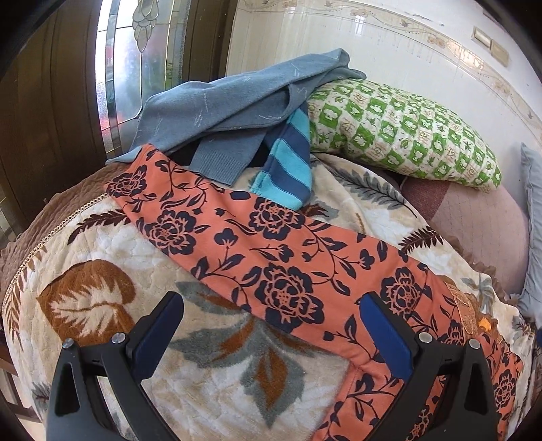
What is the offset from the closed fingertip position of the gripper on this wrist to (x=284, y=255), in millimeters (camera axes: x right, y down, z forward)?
(16, -9, 97)

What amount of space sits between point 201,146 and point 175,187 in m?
0.098

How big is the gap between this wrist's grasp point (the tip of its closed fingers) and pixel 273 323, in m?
0.061

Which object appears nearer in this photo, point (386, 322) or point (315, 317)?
point (386, 322)

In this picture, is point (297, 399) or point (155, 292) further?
point (155, 292)

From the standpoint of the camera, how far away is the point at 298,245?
9.45 inches

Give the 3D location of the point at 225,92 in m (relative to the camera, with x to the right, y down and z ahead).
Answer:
(-0.069, -0.218, 0.266)

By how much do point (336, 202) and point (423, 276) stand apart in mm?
175

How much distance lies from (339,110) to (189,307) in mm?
380

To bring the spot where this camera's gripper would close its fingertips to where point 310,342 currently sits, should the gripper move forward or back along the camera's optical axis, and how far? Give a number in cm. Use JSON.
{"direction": "forward", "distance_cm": 2.7}

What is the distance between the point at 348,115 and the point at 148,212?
361 millimetres

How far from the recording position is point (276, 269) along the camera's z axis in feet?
0.690

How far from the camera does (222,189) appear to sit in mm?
291

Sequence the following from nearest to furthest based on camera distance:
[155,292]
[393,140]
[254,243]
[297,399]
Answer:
[297,399]
[155,292]
[254,243]
[393,140]

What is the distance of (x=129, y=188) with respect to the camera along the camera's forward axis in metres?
0.249

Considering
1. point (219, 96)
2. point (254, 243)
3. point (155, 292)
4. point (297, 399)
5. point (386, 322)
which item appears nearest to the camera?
point (386, 322)

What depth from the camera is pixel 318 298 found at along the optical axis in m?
0.198

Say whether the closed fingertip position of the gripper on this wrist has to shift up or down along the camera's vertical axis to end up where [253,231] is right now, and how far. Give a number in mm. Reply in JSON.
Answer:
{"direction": "up", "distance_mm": 36}

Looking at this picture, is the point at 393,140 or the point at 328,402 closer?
the point at 328,402

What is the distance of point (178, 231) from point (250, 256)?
3.55 inches

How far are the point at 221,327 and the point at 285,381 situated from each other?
0.076 m

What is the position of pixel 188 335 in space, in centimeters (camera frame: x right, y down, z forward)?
(-7.2, 9.1, 15.6)

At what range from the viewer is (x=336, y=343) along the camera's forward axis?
0.512ft

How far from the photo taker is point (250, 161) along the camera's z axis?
0.345 metres

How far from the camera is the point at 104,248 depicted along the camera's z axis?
0.608ft

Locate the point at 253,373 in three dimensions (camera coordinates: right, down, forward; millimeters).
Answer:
(-14, 118, 144)

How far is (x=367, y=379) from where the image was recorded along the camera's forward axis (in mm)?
142
